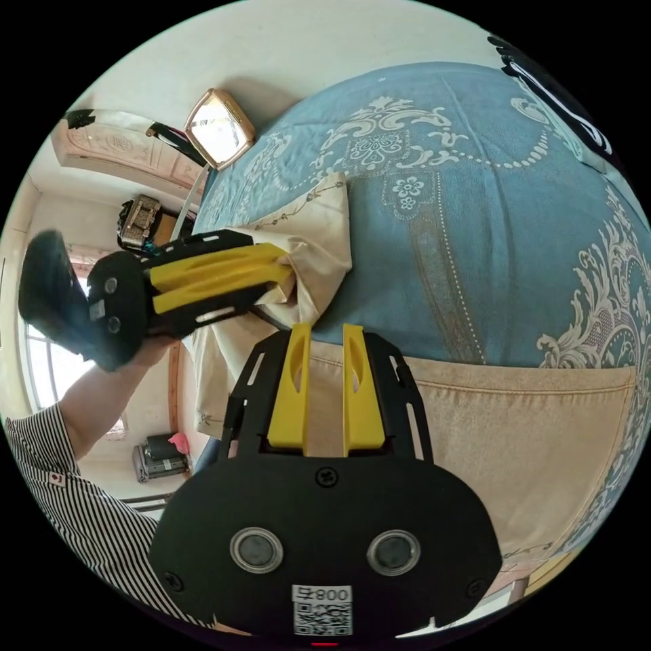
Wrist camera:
### From the camera, how far is the spot at pixel (317, 173)? Use millimeters.
339 millimeters

### Which is the more distant of the spot at pixel (302, 212) and the spot at pixel (468, 329)?
The spot at pixel (302, 212)

### Could you estimate how far the spot at pixel (211, 404) is from the camera? Use millimeters.
385 millimeters

### What's the straight distance from the spot at pixel (441, 337) over to the spot at pixel (302, 212)? Use millimeters.
318 millimeters

### Depth estimate for the spot at pixel (441, 337), please. Use millimeters.
187 millimeters

### Depth to the spot at pixel (349, 226), please. Use millimeters.
272 millimeters

### What's the range from the camera to the spot at pixel (341, 189)? Use millimeters.
272 millimeters

